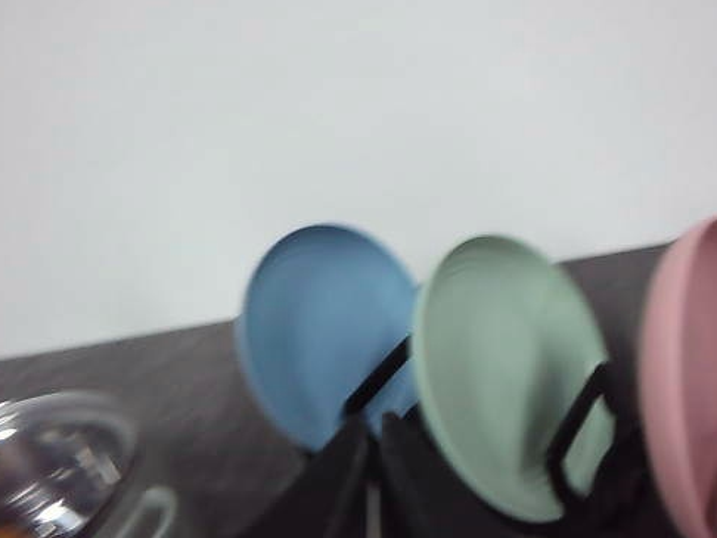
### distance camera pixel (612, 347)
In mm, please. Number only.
614

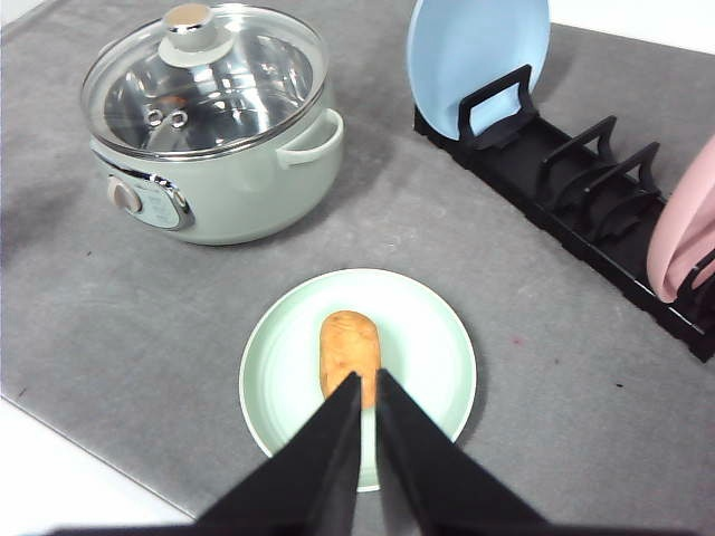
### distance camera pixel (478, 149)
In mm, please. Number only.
585

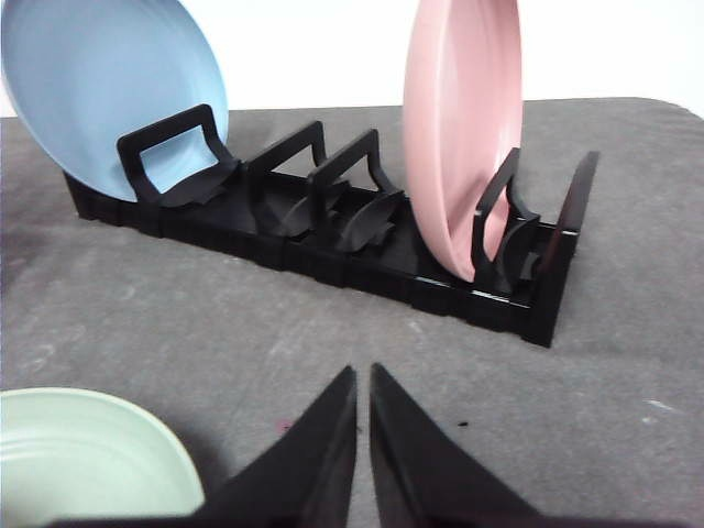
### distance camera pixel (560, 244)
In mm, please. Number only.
260

